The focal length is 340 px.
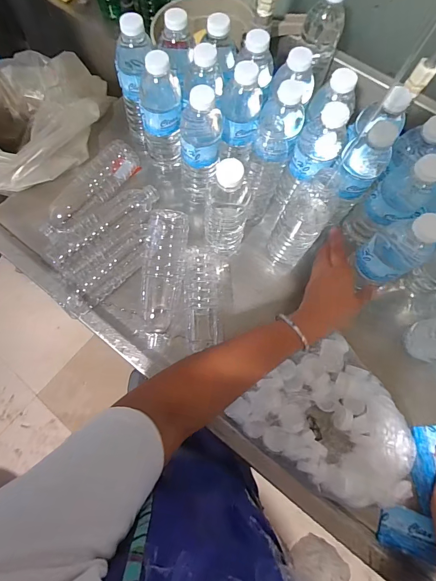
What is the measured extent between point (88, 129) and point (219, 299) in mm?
390

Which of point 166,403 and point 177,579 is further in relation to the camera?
point 166,403

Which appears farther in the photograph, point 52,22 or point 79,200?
point 52,22

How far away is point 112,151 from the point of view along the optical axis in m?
0.56

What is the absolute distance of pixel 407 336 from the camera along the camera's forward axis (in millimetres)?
538

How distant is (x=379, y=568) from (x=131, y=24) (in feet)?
2.59

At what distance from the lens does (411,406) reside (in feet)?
1.70

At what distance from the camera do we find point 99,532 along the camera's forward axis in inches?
8.71

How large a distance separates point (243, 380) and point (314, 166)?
312 mm

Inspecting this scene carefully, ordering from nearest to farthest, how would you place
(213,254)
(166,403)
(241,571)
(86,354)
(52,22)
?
(241,571) < (166,403) < (213,254) < (52,22) < (86,354)

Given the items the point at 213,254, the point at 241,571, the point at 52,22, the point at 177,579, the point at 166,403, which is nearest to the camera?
the point at 177,579

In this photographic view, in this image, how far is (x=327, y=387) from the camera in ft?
1.64

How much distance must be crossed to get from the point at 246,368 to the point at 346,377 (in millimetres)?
195

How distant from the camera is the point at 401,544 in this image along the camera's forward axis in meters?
0.47

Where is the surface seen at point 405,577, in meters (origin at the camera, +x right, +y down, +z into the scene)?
(0.232, 0.360, 0.456)

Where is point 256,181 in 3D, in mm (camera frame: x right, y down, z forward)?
(61, -187, 565)

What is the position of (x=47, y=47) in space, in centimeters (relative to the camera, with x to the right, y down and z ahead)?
(-47.6, -67.6, 87.0)

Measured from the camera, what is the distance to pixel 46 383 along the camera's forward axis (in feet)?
4.30

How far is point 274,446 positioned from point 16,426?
122.4 centimetres

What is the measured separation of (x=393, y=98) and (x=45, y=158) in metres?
0.50

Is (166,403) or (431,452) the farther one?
(431,452)

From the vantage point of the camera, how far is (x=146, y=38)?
0.46 m

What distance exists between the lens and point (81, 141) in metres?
0.57
